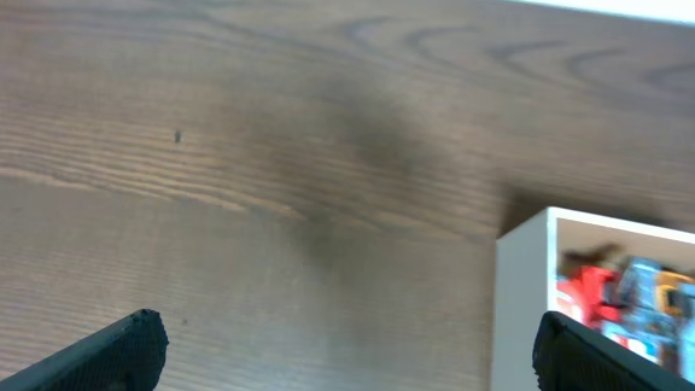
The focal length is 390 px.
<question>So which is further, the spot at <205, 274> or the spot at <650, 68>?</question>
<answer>The spot at <650, 68></answer>
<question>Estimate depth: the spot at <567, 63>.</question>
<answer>49.6 cm</answer>
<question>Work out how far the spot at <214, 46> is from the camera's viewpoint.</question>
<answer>46.9 cm</answer>
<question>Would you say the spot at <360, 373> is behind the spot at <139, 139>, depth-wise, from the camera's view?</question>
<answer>No</answer>
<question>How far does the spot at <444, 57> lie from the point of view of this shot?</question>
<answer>48.6 cm</answer>
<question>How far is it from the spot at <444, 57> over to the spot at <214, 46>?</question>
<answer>28.2 cm</answer>
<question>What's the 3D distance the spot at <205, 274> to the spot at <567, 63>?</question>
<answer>49.7 cm</answer>
